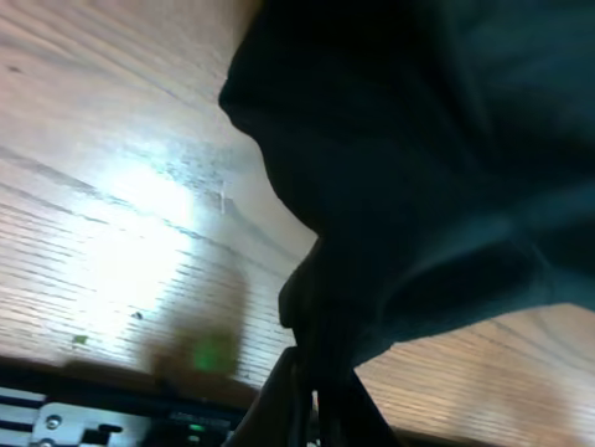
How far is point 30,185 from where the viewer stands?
0.24 m

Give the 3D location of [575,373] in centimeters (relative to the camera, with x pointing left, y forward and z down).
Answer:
(-27.7, 38.7, 14.9)

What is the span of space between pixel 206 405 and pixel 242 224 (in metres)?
0.15

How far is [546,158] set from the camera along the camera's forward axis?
28.1 cm

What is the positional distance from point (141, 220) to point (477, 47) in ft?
0.77

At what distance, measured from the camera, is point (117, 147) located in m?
0.24

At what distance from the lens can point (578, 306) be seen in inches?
13.51

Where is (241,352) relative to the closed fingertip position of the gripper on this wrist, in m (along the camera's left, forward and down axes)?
(0.045, 0.212, 0.064)

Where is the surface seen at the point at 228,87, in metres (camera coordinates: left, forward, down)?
(0.040, 0.238, -0.080)

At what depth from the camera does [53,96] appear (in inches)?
8.88

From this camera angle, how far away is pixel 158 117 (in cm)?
23.9

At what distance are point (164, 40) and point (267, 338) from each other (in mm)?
212

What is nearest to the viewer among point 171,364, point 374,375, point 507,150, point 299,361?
point 299,361

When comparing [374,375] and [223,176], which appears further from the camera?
[374,375]

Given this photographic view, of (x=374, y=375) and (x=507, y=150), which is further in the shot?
(x=374, y=375)

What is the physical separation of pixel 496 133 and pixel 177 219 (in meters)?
0.22

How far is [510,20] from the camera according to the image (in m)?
0.24

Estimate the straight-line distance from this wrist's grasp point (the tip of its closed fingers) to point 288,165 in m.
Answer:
0.17

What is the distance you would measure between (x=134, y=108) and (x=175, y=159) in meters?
0.04

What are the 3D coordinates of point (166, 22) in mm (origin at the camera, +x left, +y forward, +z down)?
(71, 222, -110)

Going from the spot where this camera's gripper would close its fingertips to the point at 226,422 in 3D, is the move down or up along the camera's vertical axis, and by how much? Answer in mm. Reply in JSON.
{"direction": "down", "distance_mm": 116}

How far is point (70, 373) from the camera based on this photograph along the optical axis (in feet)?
0.94

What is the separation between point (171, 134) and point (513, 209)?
9.43 inches

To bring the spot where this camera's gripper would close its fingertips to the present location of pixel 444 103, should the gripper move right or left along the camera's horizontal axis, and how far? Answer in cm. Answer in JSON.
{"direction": "right", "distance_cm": 9.2}

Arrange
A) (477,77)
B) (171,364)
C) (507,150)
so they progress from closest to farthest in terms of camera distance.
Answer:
(477,77) < (507,150) < (171,364)

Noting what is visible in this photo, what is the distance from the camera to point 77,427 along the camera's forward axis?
0.27 m

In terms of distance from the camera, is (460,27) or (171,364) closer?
(460,27)
